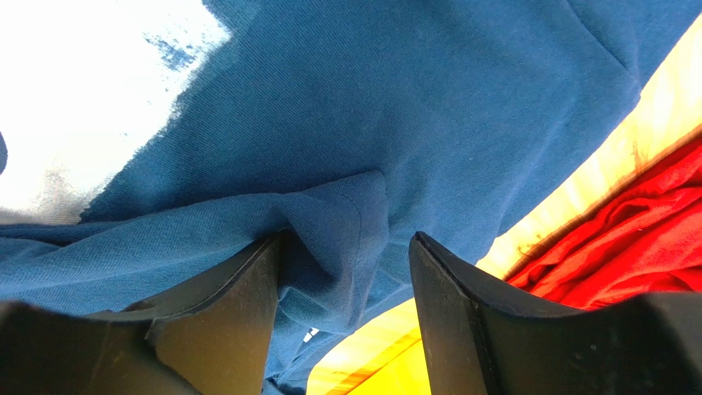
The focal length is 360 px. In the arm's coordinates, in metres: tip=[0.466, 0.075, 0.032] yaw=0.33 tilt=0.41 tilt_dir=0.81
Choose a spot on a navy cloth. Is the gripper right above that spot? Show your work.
Navy cloth: at (388, 118)
Going straight down, the gripper lands at: (345, 237)
Offset right in the picture ≈ 0.023 m
Offset up in the picture ≈ 0.045 m
Picture right, in the arm's axes = (cos(yaw), sin(yaw)) = (cos(0.33), sin(0.33)) = (0.946, 0.324)
Picture up, in the arm's axes = (-sin(yaw), cos(yaw)) = (-0.324, 0.946)
Move = offset right × picture right + offset up × picture up = 0.023 × (0.946, 0.324) + 0.045 × (-0.324, 0.946) = (0.007, 0.050) m
Goal = tip + move = (0.466, 0.075) + (0.007, 0.050) = (0.473, 0.125) m
Length of the move = √(0.007² + 0.050²) = 0.050 m
Lined up (within 0.02 m)? 0.050 ≥ 0.02, so no
